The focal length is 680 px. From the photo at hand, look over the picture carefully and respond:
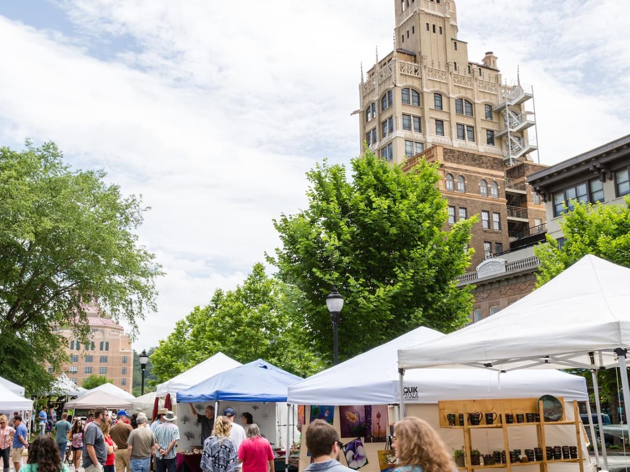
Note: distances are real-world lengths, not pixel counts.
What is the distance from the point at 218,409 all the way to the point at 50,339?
20691 mm

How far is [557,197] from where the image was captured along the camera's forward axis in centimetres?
4514

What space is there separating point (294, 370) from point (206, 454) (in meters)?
34.6

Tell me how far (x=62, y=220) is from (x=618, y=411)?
31399mm

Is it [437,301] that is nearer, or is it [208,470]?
[208,470]

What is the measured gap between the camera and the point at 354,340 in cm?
2330

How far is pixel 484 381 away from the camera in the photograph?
1032 cm

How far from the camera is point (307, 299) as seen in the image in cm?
2414

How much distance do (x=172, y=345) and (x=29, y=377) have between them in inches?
1204

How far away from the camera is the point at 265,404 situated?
783 inches

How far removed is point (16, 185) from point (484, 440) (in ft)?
86.0

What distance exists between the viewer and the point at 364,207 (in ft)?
79.0

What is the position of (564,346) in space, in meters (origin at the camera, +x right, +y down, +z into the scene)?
(2.46, 1.10, 6.76)

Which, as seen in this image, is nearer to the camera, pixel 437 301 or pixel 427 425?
pixel 427 425

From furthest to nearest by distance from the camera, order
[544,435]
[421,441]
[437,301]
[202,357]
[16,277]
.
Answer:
1. [202,357]
2. [16,277]
3. [437,301]
4. [544,435]
5. [421,441]

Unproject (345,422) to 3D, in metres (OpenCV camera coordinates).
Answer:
(0.62, 3.80, 13.67)

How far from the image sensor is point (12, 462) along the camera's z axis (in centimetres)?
2311

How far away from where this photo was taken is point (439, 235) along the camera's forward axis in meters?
24.6

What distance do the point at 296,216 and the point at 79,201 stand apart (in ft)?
45.1

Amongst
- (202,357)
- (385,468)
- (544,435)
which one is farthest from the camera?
(202,357)

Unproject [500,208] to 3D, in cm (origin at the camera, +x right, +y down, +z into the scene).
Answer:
(1865, -275, 6908)

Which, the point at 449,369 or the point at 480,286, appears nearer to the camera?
the point at 449,369

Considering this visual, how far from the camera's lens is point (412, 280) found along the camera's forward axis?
75.1 ft
